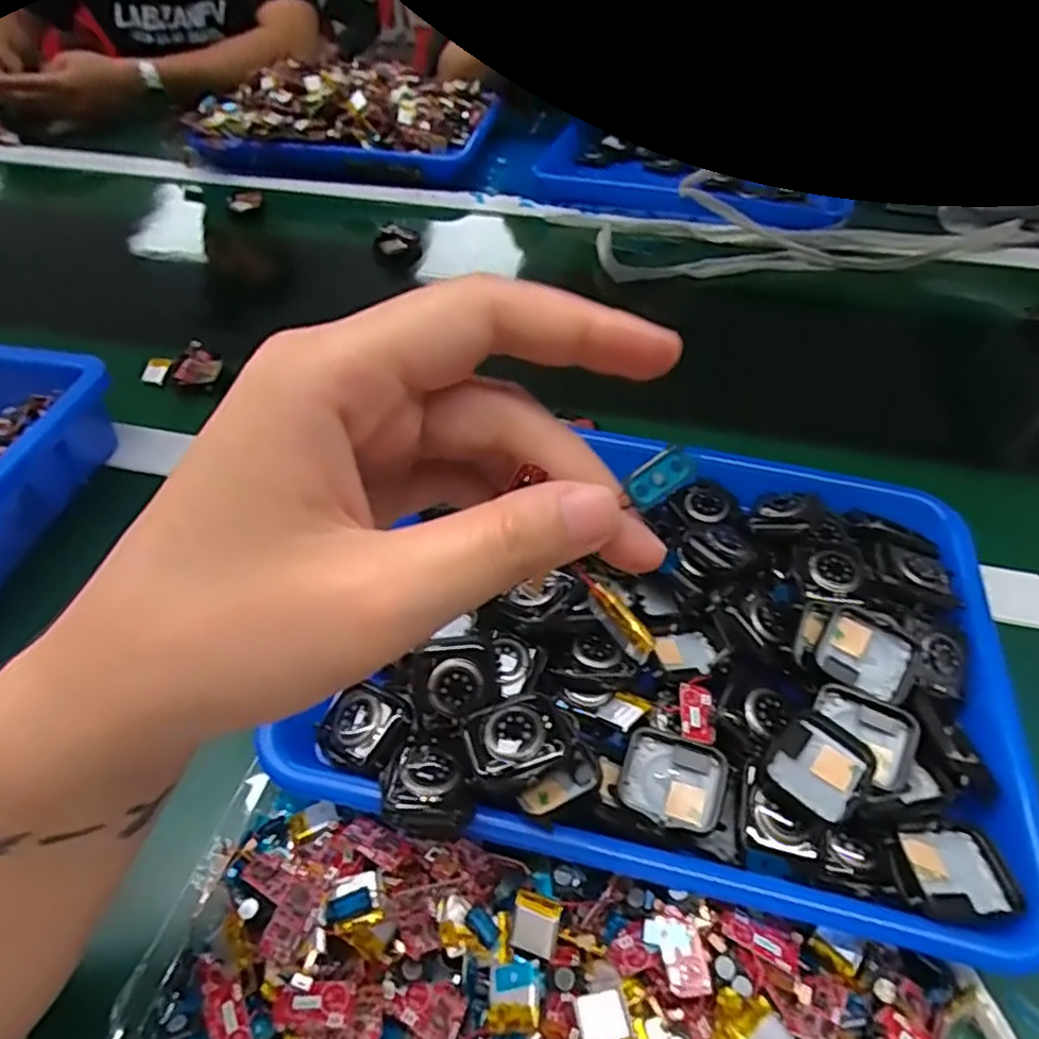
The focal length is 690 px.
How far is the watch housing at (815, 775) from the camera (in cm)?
28.3
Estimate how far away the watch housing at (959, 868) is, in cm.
26.4
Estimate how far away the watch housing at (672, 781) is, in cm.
29.1
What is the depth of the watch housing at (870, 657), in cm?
31.3
